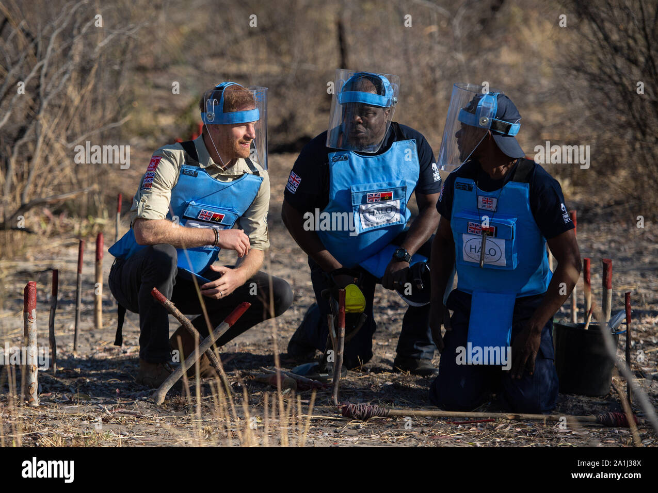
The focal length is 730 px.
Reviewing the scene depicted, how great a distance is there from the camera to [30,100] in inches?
295

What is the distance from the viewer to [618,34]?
7428mm

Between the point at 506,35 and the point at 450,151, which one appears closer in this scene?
the point at 450,151

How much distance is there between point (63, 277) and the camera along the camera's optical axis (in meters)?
6.92

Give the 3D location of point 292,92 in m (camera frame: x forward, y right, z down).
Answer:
(12.45, -0.62, -2.64)

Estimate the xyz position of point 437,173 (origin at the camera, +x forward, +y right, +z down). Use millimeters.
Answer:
(4670, 697, -471)

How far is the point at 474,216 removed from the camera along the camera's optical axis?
3.87 metres

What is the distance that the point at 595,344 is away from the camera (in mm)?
4003

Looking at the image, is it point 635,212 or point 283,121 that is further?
point 283,121

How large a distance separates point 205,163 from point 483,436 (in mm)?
2148

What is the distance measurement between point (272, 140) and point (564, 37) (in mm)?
5037

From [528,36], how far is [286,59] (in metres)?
5.68

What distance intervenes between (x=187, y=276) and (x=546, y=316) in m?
2.02

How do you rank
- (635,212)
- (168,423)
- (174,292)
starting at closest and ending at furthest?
1. (168,423)
2. (174,292)
3. (635,212)

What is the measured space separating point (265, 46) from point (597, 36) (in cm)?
696

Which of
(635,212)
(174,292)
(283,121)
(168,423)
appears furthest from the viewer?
(283,121)

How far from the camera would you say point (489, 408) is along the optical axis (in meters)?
3.98

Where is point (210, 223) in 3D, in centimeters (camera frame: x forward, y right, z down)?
(428, -70, -14)

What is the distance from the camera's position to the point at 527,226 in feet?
12.4

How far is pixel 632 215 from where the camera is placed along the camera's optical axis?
7.90m

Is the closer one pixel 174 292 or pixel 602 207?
pixel 174 292

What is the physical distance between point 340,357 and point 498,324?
859mm

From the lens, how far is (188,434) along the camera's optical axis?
344 centimetres
